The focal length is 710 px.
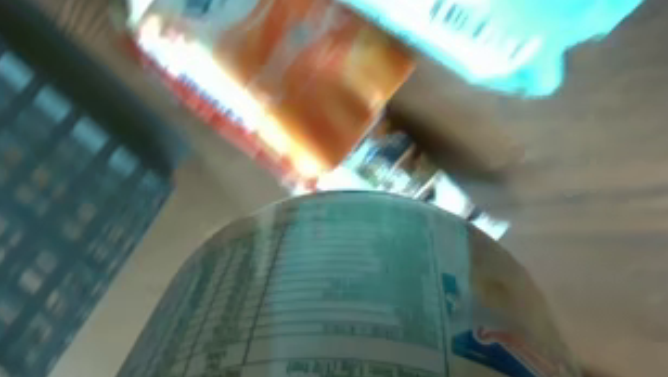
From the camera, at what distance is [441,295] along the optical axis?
85 millimetres

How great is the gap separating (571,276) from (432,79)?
0.11m

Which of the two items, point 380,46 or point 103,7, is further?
point 103,7

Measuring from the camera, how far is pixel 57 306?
559mm

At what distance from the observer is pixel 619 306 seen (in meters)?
0.28

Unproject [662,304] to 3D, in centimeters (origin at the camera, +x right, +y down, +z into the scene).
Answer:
(12.1, 4.3, 25.7)

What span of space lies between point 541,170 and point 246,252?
0.16 meters

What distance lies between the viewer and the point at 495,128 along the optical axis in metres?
0.23

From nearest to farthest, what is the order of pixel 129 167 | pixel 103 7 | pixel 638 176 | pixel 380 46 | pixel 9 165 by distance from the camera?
pixel 638 176 → pixel 380 46 → pixel 103 7 → pixel 9 165 → pixel 129 167

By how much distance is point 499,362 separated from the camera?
0.08 metres

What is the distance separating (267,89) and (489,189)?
10.7cm

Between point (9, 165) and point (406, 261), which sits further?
point (9, 165)

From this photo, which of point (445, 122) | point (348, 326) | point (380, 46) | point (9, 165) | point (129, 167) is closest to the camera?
point (348, 326)

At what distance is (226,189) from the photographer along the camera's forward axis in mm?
622

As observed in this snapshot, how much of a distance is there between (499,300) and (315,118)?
13.5cm

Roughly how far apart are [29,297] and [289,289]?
522 millimetres

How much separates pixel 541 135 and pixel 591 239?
56mm

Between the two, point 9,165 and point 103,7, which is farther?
point 9,165

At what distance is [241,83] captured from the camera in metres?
0.21

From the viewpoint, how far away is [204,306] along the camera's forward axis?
88mm

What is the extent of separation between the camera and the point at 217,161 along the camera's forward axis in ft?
1.81

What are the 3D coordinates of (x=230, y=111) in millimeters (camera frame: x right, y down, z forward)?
(-32, -24, 223)

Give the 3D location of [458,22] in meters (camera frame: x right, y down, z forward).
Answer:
(0.029, -0.038, 0.161)
